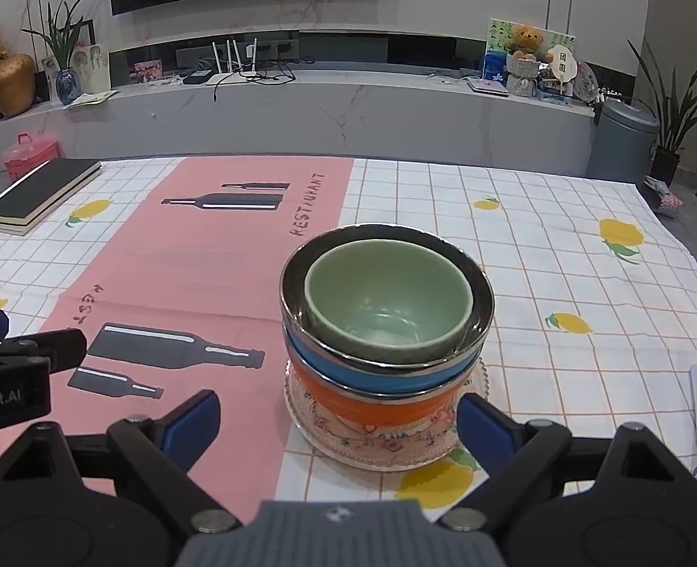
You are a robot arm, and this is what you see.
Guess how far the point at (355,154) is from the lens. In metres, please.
1.673 metres

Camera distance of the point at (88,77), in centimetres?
168.0 centimetres

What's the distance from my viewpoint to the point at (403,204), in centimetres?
54.9 centimetres

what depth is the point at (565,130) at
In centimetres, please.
147.9 centimetres

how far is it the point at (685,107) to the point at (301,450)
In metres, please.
1.988 metres

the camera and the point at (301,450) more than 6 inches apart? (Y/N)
Y

